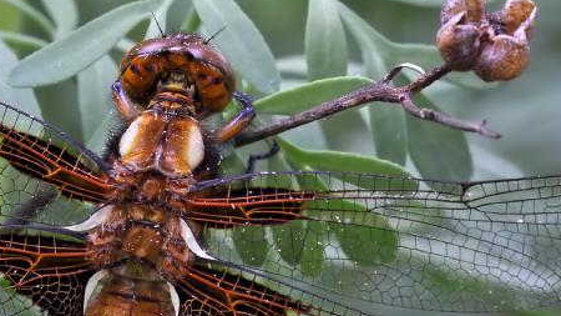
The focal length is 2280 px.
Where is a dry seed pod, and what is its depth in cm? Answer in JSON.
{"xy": [485, 31], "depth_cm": 14.4}
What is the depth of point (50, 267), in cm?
16.9
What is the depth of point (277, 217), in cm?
16.1
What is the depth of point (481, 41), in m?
0.144
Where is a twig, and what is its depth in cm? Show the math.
Position in the image: (370, 96)
Edges: (241, 133), (500, 133)
Apparent size = 500 - 241 = 259 px
True size ≈ 1.7 cm
Distance from the camera = focal length · true size / apparent size = 2280 · 1.7 / 259 = 15.0 cm
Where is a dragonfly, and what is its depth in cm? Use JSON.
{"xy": [139, 271], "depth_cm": 16.9}
